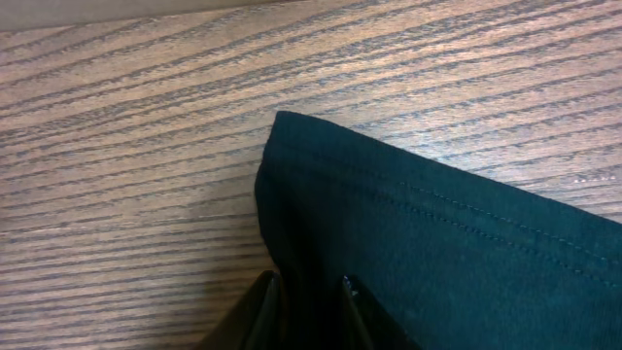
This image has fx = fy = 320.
Question: Compute the depth of the spot at (31, 72) in camera coordinates.
Answer: 12.4 cm.

Question: How far is the spot at (262, 100) from me, looking through this camera?
Answer: 11.8 cm.

Question: What is the distance between the camera and the spot at (233, 108)?
Answer: 11.8 cm.

Question: Measure how far the spot at (33, 49) and the spot at (196, 217) are from each other.
Answer: 10.0 cm.

Question: is the camera less than 20 cm away from the spot at (192, 94)
Write 1 for yes and 0 for no.
Answer: 1

Question: Let me know the depth of the spot at (33, 49).
Answer: 12.6 cm.

Question: Give me the range from the camera to the spot at (53, 200).
Answer: 11.2 cm.

Question: What's the as-the-crow-flies distance from the spot at (233, 108) to the spot at (53, 200)?
Answer: 7.2 cm.

